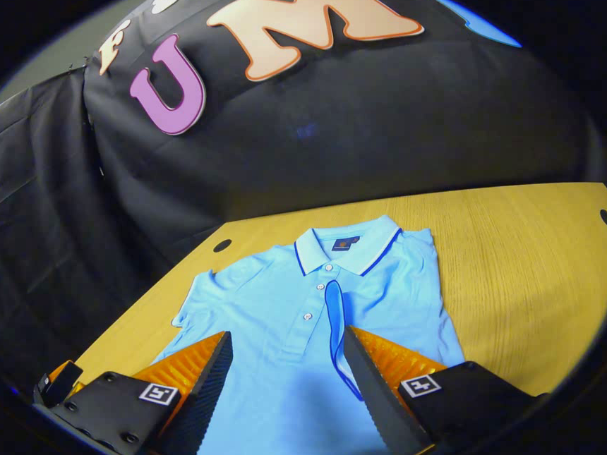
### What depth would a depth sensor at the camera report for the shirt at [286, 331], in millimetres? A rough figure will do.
231

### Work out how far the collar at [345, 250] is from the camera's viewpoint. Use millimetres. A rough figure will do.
342

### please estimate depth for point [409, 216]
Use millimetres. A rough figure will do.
352

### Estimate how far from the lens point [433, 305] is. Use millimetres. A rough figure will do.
172

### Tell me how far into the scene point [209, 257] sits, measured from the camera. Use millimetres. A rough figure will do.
499

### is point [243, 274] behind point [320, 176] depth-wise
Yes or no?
No.

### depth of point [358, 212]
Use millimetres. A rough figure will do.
437

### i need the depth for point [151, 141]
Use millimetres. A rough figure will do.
510

